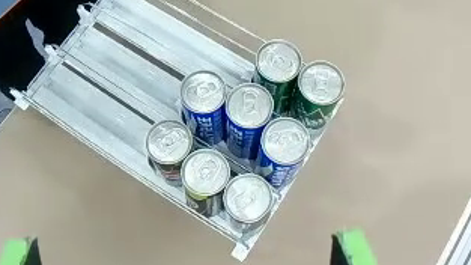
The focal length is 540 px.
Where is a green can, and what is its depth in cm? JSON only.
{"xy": [321, 86], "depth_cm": 57.7}
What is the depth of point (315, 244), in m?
0.645
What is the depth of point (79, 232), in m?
0.670
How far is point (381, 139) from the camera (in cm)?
69.2
